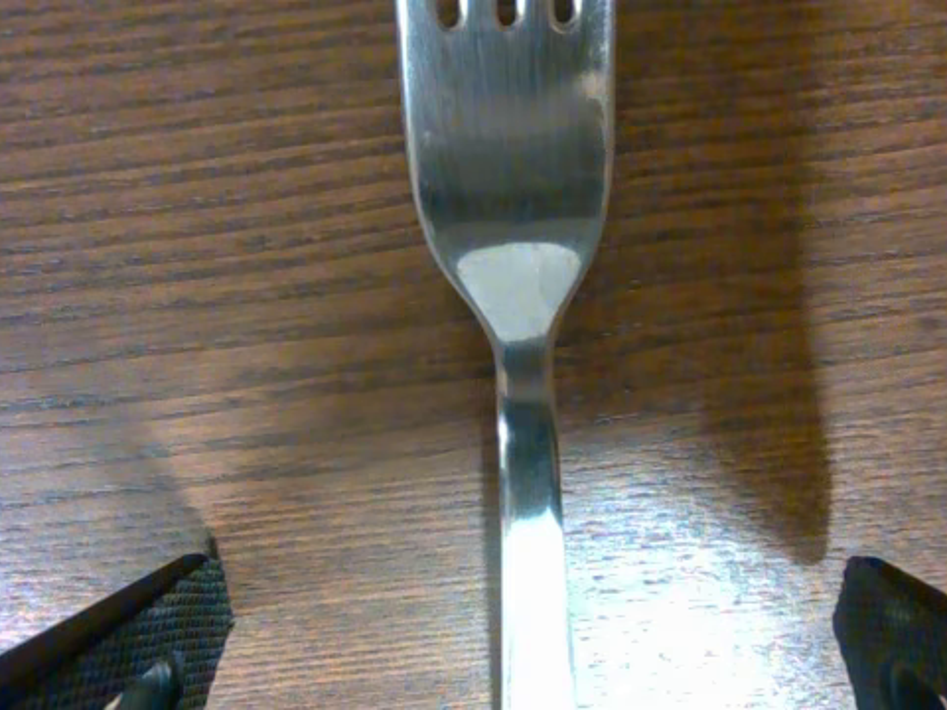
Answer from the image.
Which way and how far, on each of its three axes, should the hand travel to reach the metal fork?
1. 0.00 m to the left, 0.07 m down, 0.01 m forward
2. 0.00 m to the left, 0.07 m up, 0.01 m forward
2.
